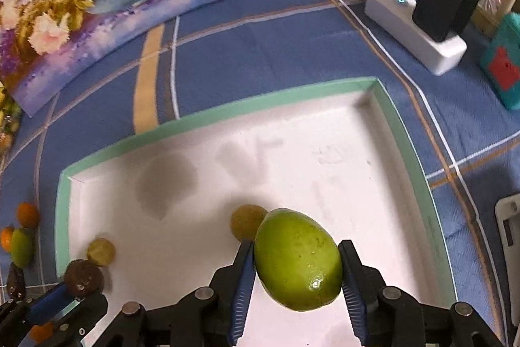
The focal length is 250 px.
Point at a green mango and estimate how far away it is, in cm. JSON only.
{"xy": [298, 259], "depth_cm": 9.2}
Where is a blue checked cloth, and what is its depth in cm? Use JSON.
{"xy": [255, 38], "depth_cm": 21.5}
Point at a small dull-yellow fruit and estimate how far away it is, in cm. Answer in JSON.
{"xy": [245, 226], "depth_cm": 14.3}
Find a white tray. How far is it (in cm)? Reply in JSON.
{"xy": [396, 131], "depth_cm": 15.4}
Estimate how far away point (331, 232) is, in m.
0.158
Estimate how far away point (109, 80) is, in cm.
22.0
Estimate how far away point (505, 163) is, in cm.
16.1
